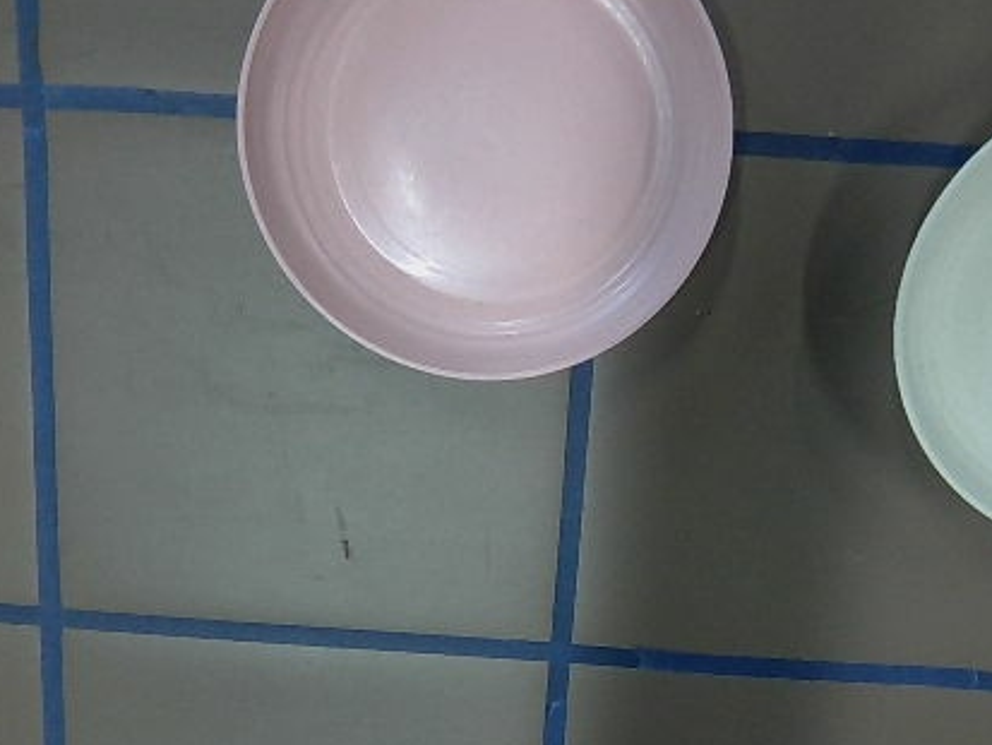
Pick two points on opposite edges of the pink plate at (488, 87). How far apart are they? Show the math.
Physical size ≈ 19.8 cm
Edge pixels: (238, 124), (731, 124)
Apparent size = 731 - 238 = 493 px
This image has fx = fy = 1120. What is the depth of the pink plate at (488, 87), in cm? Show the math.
Distance = focal length * physical size / apparent size = 1120 * 19.8 / 493 = 45.0 cm
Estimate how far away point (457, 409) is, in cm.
49.7
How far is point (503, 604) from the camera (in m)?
0.518
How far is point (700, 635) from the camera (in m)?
0.520
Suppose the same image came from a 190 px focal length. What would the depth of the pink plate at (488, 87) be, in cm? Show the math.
Distance = focal length * physical size / apparent size = 190 * 19.8 / 493 = 7.6 cm
